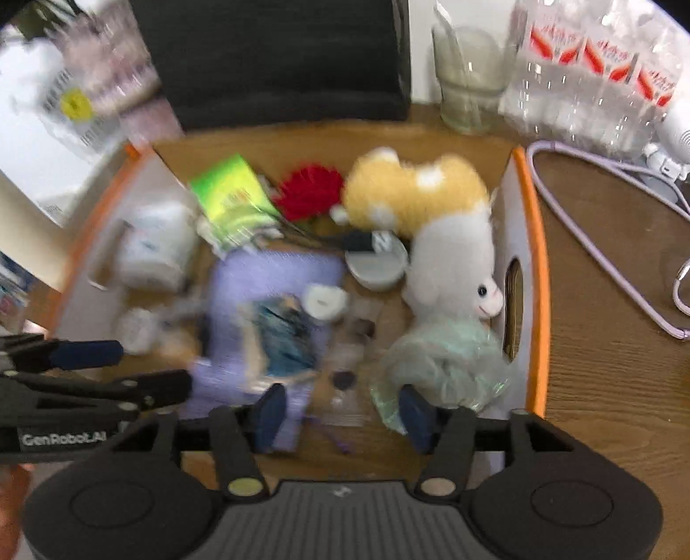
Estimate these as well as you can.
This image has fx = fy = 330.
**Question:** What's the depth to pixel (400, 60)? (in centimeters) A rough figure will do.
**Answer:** Roughly 22 centimeters

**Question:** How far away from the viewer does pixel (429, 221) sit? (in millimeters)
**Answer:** Roughly 204 millimeters

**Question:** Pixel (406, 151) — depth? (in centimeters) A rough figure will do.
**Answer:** Roughly 22 centimeters

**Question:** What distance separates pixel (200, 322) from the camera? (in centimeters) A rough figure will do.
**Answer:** Roughly 22 centimeters

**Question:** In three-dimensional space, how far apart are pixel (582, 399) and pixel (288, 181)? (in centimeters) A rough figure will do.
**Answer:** Roughly 27 centimeters

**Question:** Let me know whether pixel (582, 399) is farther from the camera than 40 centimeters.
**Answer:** No

